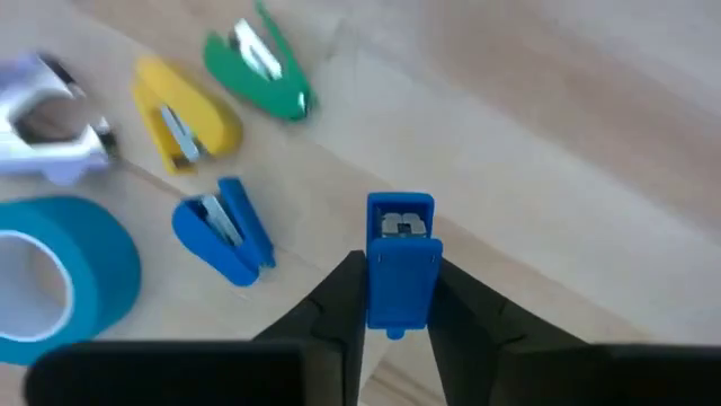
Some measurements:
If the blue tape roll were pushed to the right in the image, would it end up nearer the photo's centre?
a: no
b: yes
b
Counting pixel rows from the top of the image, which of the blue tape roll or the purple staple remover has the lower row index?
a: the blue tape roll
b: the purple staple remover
b
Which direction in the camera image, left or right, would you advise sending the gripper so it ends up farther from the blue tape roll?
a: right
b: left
a
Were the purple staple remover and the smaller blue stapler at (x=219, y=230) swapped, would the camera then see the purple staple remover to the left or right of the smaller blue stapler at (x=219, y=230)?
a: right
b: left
a
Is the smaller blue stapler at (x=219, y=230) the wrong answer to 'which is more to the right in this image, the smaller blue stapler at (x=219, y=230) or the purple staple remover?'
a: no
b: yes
a
